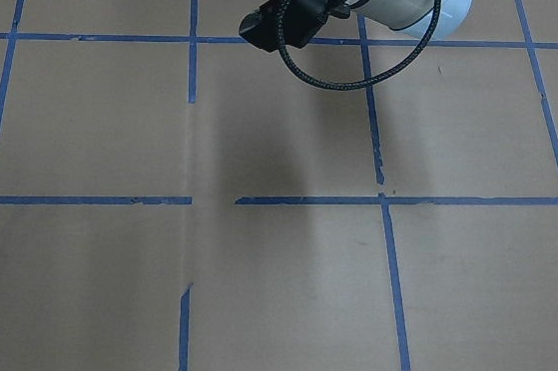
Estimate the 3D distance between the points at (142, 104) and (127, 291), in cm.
24.4
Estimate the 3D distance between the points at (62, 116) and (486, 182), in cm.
55.2
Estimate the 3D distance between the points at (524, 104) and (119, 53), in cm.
55.8
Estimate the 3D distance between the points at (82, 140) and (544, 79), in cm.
63.5
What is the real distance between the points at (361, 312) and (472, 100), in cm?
33.5
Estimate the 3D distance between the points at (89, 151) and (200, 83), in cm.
17.3
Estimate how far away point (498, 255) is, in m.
0.836
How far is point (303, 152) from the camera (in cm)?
89.4
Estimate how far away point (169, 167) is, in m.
0.871
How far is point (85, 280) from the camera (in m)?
0.798
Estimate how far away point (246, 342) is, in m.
0.774
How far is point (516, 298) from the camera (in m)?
0.811
